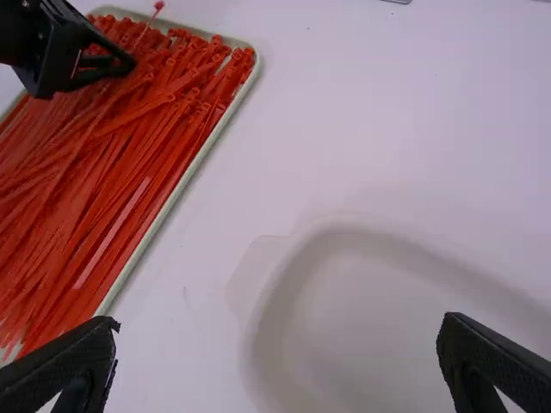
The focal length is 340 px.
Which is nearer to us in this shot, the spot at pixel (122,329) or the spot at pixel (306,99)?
The spot at pixel (122,329).

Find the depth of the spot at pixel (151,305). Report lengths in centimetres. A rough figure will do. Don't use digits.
Twenty-eight centimetres.

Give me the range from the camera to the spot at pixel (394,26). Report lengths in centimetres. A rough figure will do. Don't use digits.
Thirty-three centimetres.

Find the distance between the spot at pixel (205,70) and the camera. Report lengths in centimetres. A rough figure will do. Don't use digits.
Thirty-three centimetres.

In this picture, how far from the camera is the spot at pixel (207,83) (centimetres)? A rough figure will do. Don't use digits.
Thirty-three centimetres.

